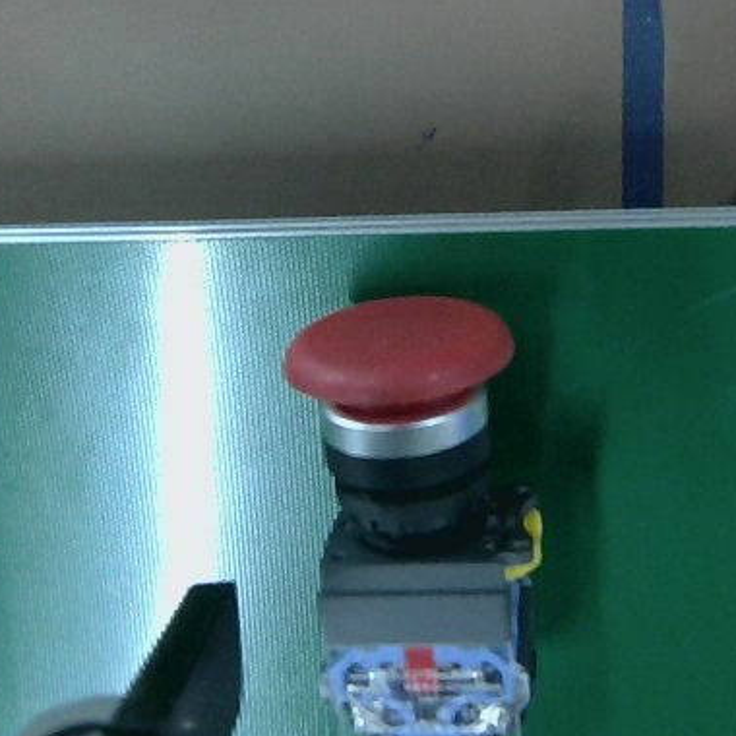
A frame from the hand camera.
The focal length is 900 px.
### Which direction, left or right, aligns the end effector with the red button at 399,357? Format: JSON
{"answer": "left"}

